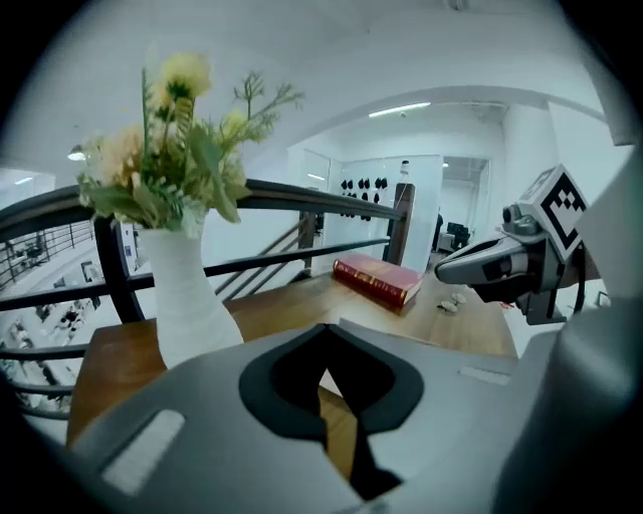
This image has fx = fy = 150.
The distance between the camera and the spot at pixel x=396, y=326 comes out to 0.3 m.
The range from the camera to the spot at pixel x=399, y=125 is 2.4 m.
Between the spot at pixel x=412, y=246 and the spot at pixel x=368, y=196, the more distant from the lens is the spot at pixel x=368, y=196.
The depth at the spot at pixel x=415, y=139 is 2.4 m.
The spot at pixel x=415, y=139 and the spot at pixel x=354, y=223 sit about 2.4 m from each other.
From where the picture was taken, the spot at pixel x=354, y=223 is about 3.9 m away.
